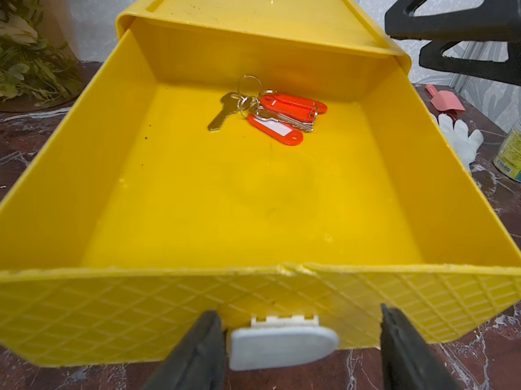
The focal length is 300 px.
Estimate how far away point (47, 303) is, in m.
0.083
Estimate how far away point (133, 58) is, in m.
0.182
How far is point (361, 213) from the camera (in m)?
0.190
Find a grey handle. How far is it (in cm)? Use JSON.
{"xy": [282, 345], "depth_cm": 10.1}
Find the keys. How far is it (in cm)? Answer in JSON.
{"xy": [273, 111], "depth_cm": 23.6}
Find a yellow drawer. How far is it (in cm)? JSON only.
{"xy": [201, 305], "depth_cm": 9.3}
